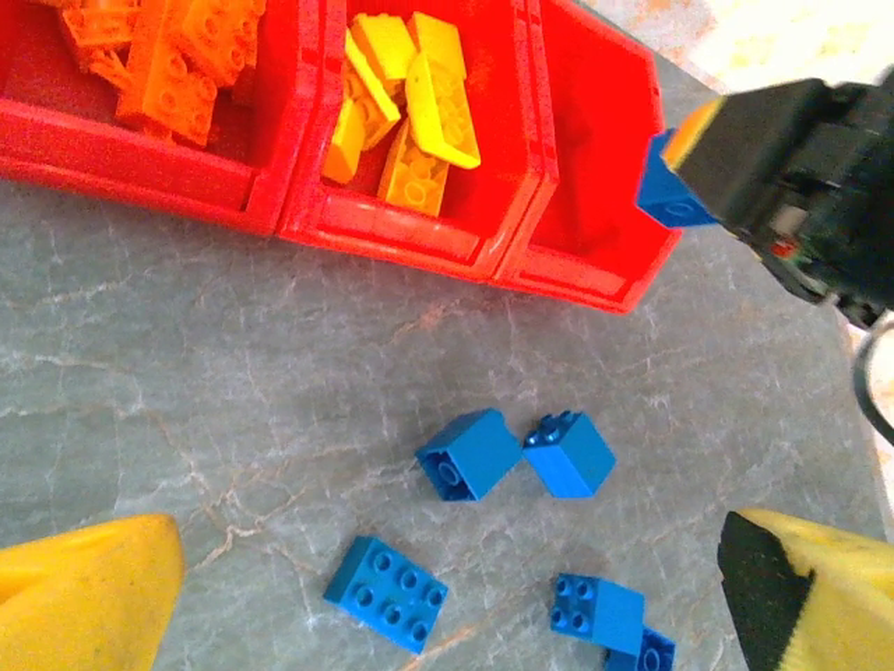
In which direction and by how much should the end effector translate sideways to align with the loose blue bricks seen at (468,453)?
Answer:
Maybe 1.1 centimeters right.
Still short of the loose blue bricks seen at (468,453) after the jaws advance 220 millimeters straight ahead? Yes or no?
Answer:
no
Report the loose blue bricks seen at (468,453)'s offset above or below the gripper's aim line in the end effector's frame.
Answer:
The gripper should go 9.9 centimeters down.
